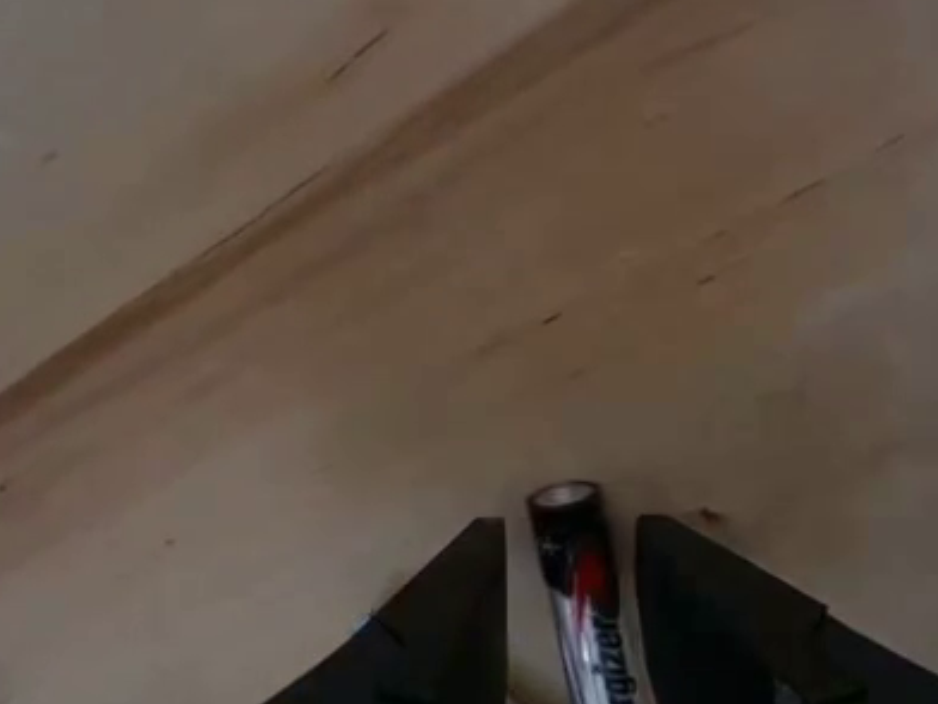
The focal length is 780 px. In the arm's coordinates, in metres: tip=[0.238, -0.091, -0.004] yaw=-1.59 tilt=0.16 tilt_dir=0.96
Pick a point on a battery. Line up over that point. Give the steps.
Battery: pixel (568, 518)
Where the gripper would land: (562, 553)
Error right in the image ≈ 0.000 m
Error up in the image ≈ 0.006 m
Image right, in the arm's axes = (cos(yaw), sin(yaw)) = (cos(-1.59), sin(-1.59)) = (-0.019, -1.000)
Image up, in the arm's axes = (-sin(yaw), cos(yaw)) = (1.000, -0.019)
Move = error right × image right + error up × image up = 0.000 × (-0.019, -1.000) + 0.006 × (1.000, -0.019) = (0.006, 0.000) m
Goal = tip + move = (0.238, -0.091) + (0.006, 0.000) = (0.244, -0.091) m
Distance to move = √(0.006² + 0.000²) = 0.006 m
Already lined up (within 0.02 m)? 0.006 < 0.02, so yes
